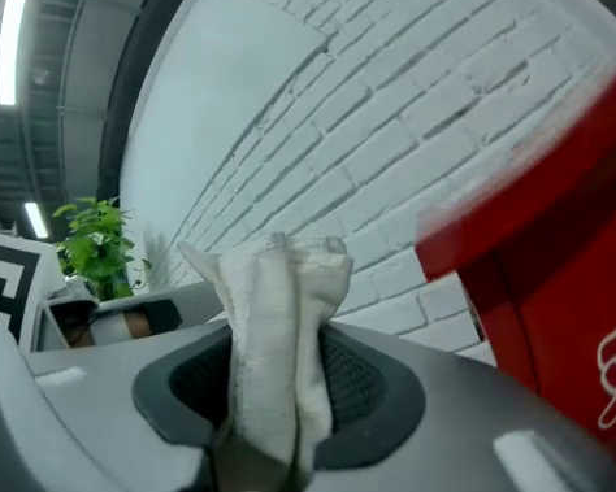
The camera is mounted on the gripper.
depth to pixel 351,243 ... 0.35 metres
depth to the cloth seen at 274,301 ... 0.09 metres
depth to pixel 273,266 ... 0.10 metres
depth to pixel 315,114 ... 0.35 metres
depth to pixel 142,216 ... 1.18 metres
